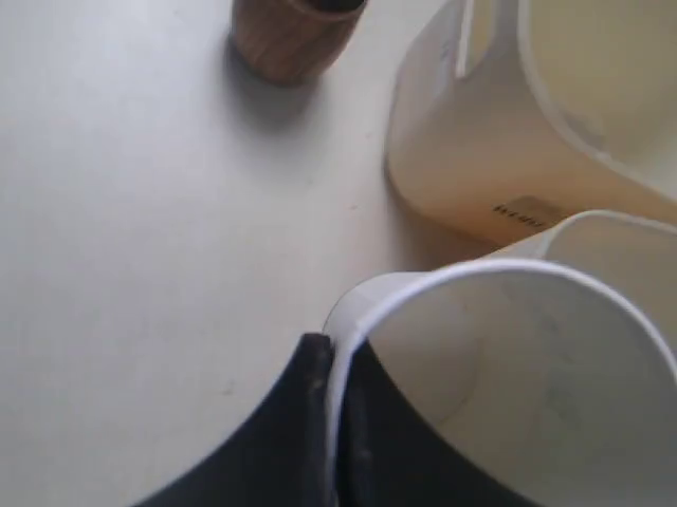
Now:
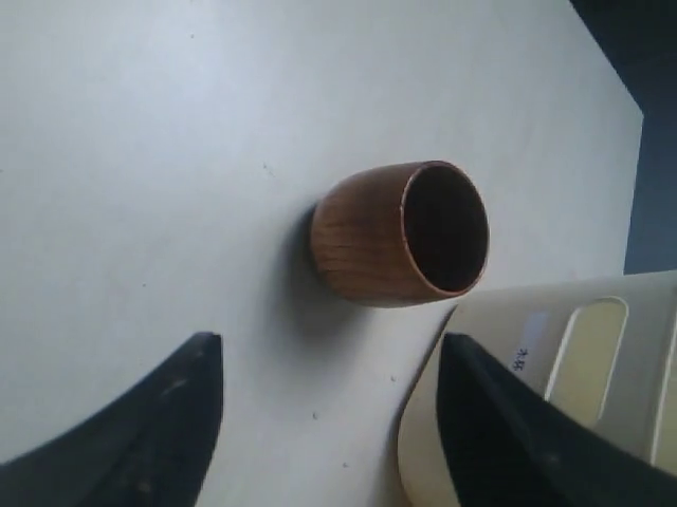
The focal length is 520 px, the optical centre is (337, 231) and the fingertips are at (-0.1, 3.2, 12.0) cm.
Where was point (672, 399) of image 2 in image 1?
out of view
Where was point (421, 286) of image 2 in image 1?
[315, 22]
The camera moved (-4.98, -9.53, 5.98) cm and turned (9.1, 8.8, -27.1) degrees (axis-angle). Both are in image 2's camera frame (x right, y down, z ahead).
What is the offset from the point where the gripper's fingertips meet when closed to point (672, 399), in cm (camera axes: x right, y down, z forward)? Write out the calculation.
In image 1: out of view, so can't triangulate
Estimated depth ≈ 20.6 cm
Right of the camera ≈ 13.1 cm
Down from the camera ≈ 6.6 cm
From the fingertips = (right, down, depth) − fingertips = (13.1, 6.6, 20.6) − (-0.1, 3.2, 12.0) = (13.2, 3.4, 8.6) cm
Between the fingers? no
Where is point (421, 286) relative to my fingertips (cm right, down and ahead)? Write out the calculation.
In image 1: (315, 22)
Lens distortion: small
Without the rotation = (315, 22) rotated by (-9.1, -8.8, 27.1) degrees = (315, 104)
Shift in y = 104 − 286 = -182 px
Pixels from centre = 104 − 231 = -127 px
Depth = (focal length × move down − pixels from centre × move ahead) ÷ shift = (520 × (-9.53) − (-127) × 5.98) ÷ (-182) = (-4955.6 − (-759.46)) ÷ (-182) = -4196.14 ÷ (-182) = 23.1 cm
Right of the camera = (x − centre x) × depth ÷ focal length = (421 − 337) × 23.1 ÷ 520 = 3.7 cm
Down from the camera = (y − centre y) × depth ÷ focal length = (286 − 231) × 23.1 ÷ 520 = 2.4 cm
From the fingertips = (right, down, depth) − fingertips = (3.7, 2.4, 23.1) − (-0.1, 3.2, 12.0) = (3.8, -0.8, 11.1) cm
Between the fingers? no
